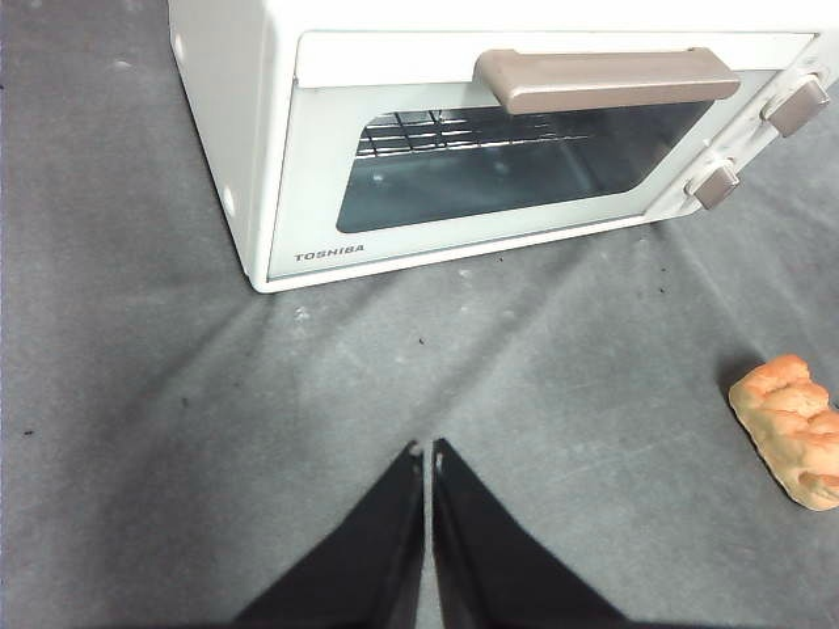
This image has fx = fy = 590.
If I wanted my jaws lined up with the bread near <779, 405>, how far would I slide sideways? (in cm) Round it. Return JSON. Positive means right.
Answer: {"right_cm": 24}
Follow the gripper's pointing line: does it get within 1 centimetre of the cream-white boxy toaster oven near <426, 157>? Return JSON.
Answer: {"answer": false}
Distance from the jaw tips to the bread near <779, 405> along the approach axis? (in cm) Round it. Return JSON.
Answer: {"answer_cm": 24}
How far is the cream-white boxy toaster oven near <426, 157> in front of your fingers, counting only the direction they point? (in cm) Round it. Return JSON.
Answer: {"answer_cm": 31}
